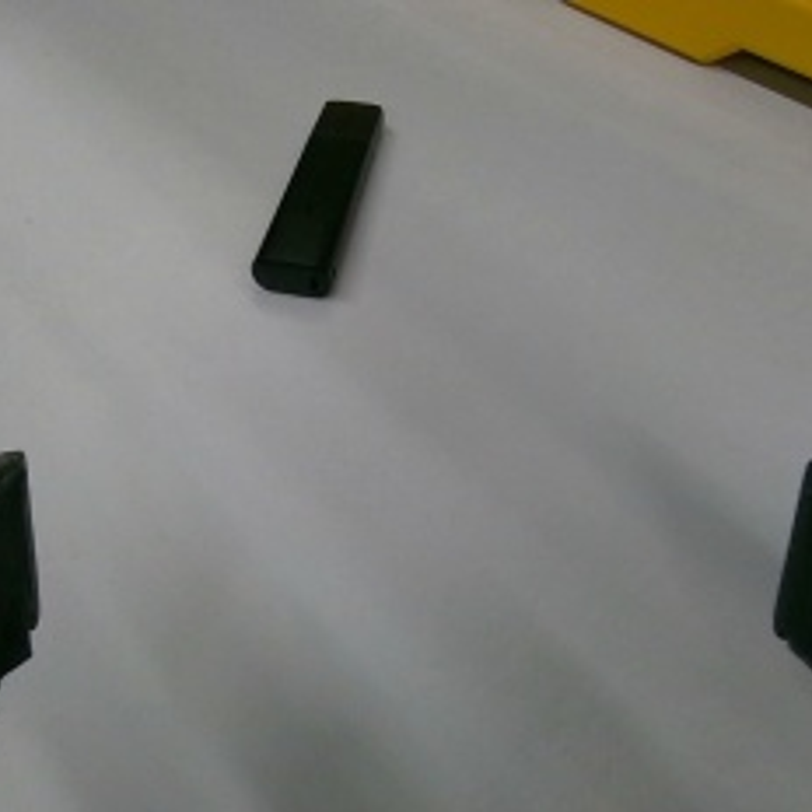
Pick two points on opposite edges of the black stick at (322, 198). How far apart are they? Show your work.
Real size ≈ 1.7 cm
Edge pixels: (287, 187), (354, 208)
Size in pixels = sqrt((354 - 287)^2 + (208 - 187)^2) = 70 px
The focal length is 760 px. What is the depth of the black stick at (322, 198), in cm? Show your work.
Distance = focal length * real size / size in pixels = 760 * 1.7 / 70 = 18.5 cm
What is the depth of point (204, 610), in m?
0.136
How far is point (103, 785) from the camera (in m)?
0.122
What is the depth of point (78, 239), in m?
0.190
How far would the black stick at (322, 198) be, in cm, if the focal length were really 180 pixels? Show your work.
Distance = focal length * real size / size in pixels = 180 * 1.7 / 70 = 4.4 cm
